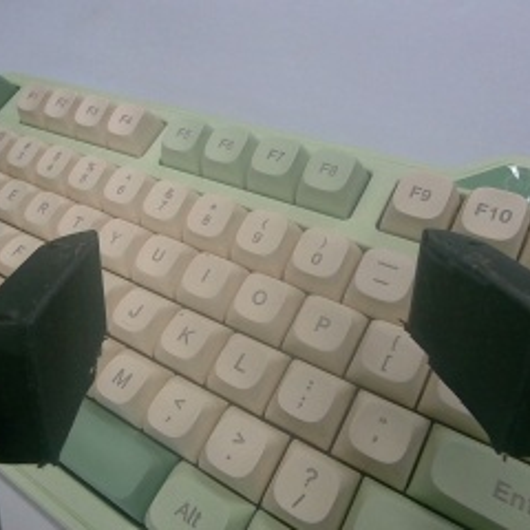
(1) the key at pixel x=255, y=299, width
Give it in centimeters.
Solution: 1.7 centimeters
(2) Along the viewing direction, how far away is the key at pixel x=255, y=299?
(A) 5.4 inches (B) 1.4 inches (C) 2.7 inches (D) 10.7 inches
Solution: A
